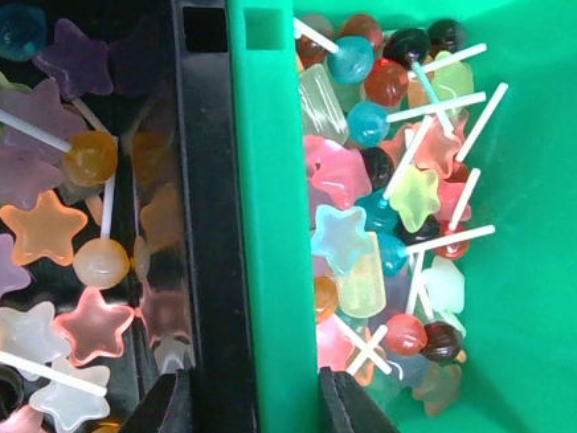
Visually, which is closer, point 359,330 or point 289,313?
point 289,313

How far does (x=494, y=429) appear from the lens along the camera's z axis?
0.18 m

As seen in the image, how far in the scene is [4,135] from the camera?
0.13 m

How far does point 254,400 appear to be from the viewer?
84mm

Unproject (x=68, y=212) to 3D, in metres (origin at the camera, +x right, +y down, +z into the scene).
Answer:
(-0.059, -0.001, 0.135)

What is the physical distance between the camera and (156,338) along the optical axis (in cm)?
11.6

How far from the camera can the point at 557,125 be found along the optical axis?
0.16 m

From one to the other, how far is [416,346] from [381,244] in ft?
0.12

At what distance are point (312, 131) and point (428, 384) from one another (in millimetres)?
98

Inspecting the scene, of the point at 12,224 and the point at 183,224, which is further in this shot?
the point at 12,224

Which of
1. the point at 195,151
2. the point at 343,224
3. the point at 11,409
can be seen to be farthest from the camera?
the point at 343,224

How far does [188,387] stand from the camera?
84 millimetres

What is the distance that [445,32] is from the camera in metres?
0.17

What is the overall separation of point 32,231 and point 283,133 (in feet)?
0.27

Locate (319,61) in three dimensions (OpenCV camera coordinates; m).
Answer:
(0.009, -0.046, 0.156)

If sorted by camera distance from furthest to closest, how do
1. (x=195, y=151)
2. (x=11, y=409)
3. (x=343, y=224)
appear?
(x=343, y=224)
(x=11, y=409)
(x=195, y=151)

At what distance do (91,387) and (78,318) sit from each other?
0.77 inches

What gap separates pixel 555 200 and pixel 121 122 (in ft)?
0.42

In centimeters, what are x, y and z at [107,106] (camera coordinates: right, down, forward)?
(-4.9, -3.0, 13.8)

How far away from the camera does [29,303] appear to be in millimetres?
134

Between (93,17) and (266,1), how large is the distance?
6.8cm

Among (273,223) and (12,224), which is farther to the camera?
(12,224)

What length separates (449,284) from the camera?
18.7 centimetres
